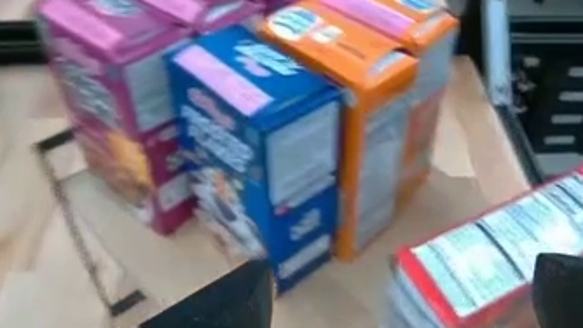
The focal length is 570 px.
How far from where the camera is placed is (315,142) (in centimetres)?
25.5

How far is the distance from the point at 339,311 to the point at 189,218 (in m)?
0.11

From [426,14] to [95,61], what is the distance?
0.16m

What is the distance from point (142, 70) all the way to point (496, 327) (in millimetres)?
203

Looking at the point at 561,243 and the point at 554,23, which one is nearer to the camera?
the point at 561,243

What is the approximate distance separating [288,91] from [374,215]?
0.11 m

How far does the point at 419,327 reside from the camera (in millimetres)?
234

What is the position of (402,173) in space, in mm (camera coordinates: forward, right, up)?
(331, 66, -6)

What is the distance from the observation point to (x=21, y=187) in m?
0.62

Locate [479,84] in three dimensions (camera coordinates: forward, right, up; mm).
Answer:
(745, 254, 107)

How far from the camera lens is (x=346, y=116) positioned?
261 mm

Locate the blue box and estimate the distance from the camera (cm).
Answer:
(253,154), 24.4 cm

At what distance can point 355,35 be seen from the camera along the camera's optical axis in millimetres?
273

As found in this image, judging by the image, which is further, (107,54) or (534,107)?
(534,107)

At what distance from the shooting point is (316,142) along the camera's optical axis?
0.26 meters

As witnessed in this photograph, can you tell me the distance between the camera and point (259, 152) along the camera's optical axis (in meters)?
0.24

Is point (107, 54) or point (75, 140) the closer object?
point (107, 54)

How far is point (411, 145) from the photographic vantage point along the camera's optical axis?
32.1 centimetres
